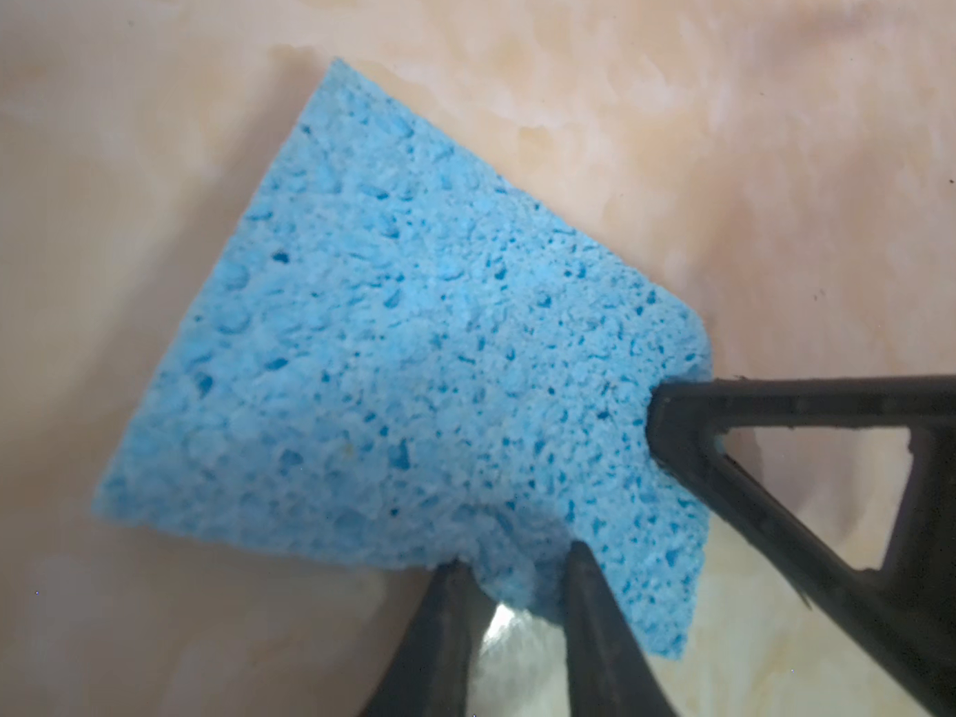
<question>In order to align with the light blue sponge, should the arm translate left or right?</question>
<answer>From what I can see, left.</answer>
<question>How far in front of the end effector tip, along its axis, is the light blue sponge in cm?</question>
<answer>It's 1.7 cm.</answer>
<question>Find how much the light blue sponge is above or below the end effector axis, per the wrist camera. [cm]</question>
<answer>You need 3.9 cm up.</answer>
